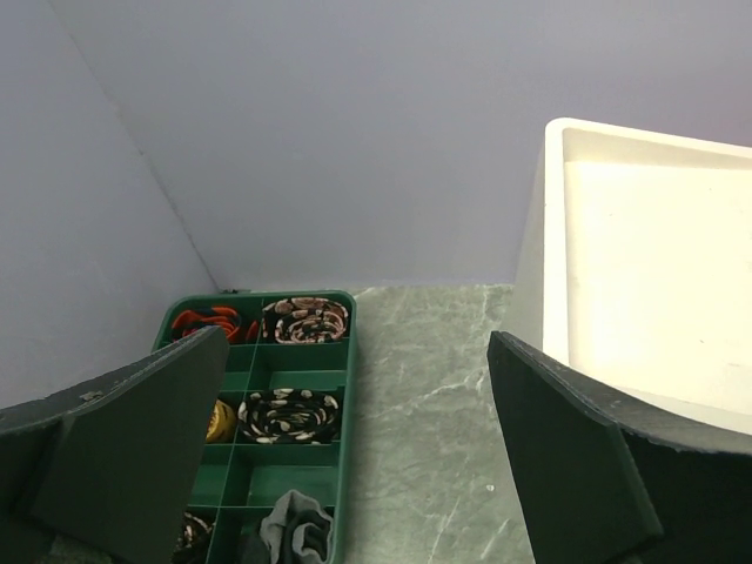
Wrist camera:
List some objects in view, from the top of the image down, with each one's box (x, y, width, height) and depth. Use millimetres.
1. white plastic bin: [504, 119, 248, 315]; 330 mm
2. green compartment tray: [155, 291, 202, 273]; 476 mm
3. black patterned rolled belt: [262, 297, 87, 47]; 576 mm
4. black patterned rolled belt: [237, 389, 104, 55]; 510 mm
5. gray cloth: [258, 490, 75, 74]; 402 mm

